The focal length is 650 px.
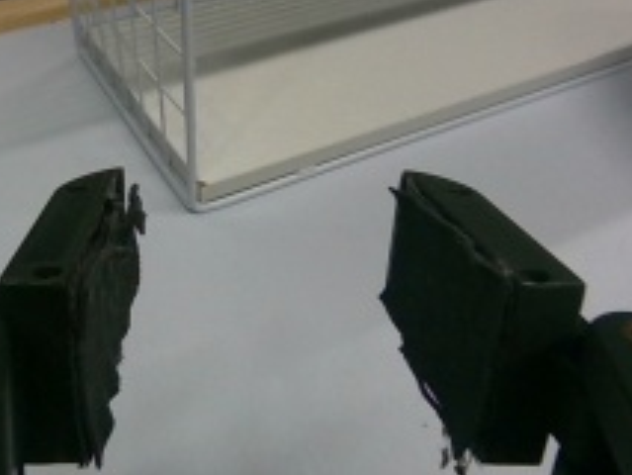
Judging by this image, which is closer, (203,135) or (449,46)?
(203,135)

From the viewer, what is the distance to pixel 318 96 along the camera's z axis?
317mm

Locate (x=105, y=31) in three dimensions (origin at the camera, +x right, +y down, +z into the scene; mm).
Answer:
(-120, -118, 349)

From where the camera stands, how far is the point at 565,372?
81 mm

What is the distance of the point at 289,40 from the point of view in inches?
13.85

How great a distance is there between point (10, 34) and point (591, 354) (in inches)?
15.52

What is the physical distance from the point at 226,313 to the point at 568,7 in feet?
0.982

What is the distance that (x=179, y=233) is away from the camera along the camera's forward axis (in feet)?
0.864

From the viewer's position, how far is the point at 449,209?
3.73 inches

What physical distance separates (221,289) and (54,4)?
0.981 feet

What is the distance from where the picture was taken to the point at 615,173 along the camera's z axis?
1.041ft

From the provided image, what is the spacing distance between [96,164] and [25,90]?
3.24 inches

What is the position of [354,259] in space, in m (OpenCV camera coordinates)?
(0.014, 0.009, 0.263)

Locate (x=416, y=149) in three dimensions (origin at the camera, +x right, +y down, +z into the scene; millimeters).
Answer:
(46, -42, 318)

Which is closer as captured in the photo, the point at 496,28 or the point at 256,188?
the point at 256,188

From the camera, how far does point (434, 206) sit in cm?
9.7

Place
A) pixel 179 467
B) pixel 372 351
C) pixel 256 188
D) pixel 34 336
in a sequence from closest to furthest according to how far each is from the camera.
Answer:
pixel 34 336 → pixel 179 467 → pixel 372 351 → pixel 256 188

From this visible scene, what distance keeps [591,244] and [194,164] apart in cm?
16.4

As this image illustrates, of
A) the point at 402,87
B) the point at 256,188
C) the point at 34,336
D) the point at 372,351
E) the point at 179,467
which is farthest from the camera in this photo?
the point at 402,87

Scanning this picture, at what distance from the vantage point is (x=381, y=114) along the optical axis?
1.026ft

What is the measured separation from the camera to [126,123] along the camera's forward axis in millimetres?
314

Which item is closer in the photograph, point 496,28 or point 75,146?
point 75,146

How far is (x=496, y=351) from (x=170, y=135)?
0.229m
